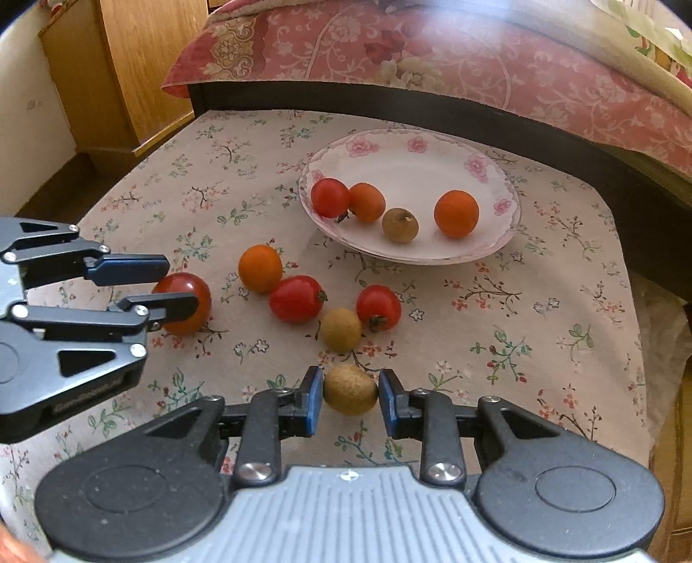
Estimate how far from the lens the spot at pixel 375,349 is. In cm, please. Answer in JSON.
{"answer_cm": 20}
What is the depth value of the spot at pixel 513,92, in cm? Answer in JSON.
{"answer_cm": 27}
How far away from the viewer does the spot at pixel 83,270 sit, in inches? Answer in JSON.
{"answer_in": 5}
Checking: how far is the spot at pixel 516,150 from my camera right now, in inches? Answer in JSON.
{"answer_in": 13}
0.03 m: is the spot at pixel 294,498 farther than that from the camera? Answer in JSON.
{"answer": true}
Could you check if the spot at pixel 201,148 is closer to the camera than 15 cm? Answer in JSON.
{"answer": false}
